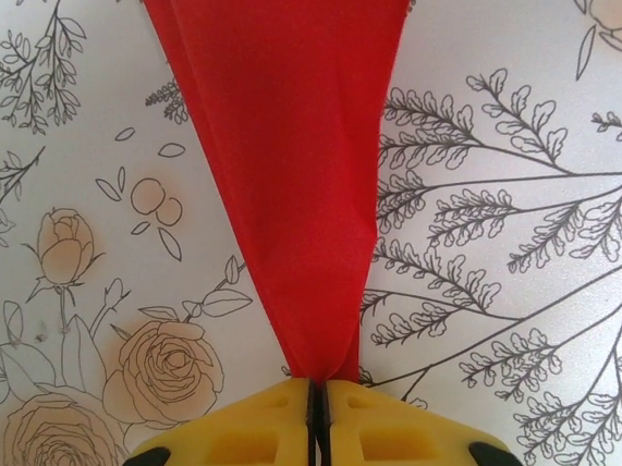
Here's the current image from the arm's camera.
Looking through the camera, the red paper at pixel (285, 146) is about 89 mm away.
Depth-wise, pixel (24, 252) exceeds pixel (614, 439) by 22 mm.
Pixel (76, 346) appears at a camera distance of 105 mm.
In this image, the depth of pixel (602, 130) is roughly 79 mm.
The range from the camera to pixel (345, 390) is 82 mm.
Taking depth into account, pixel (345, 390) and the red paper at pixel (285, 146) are 51 mm apart.
